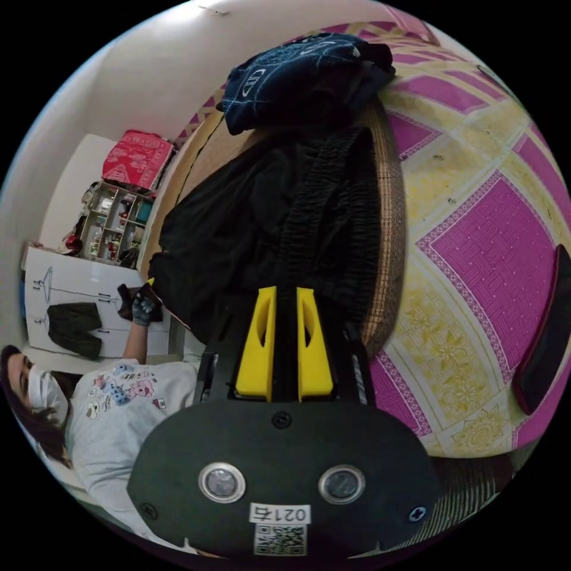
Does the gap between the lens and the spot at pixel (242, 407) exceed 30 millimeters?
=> Yep
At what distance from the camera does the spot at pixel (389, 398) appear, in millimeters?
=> About 128 millimeters
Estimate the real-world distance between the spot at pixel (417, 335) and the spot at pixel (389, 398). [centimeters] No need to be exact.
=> About 7 centimeters
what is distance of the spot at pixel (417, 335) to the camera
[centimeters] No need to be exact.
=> About 12 centimeters
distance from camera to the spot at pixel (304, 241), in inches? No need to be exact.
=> About 7 inches
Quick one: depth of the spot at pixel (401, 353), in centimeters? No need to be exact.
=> About 13 centimeters
